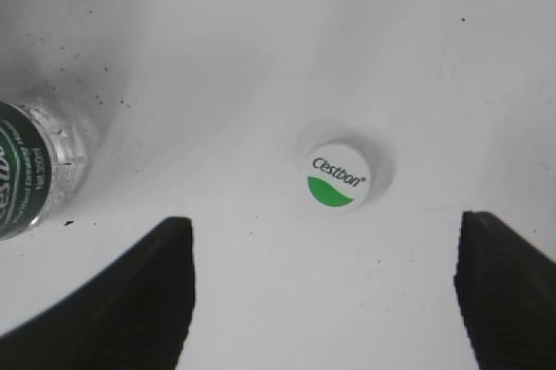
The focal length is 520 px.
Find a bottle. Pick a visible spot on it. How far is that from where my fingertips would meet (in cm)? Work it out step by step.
Where the fingertips would meet: at (327, 254), depth: about 12.1 cm
Bottle: at (41, 148), depth: about 20.7 cm
Ahead = object depth - fingertip depth = 20.7 - 12.1 = 8.6 cm
Right of the fingertips: about -11.4 cm
Down from the fingertips: about -2.4 cm
Distance = sqrt(ahead^2 + right^2 + down^2) = sqrt(8.6^2 + (-11.4)^2 + (-2.4)^2) = 14.5 cm
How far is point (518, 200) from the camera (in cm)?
21.9
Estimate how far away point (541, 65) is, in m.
0.214
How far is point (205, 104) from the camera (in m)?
0.225
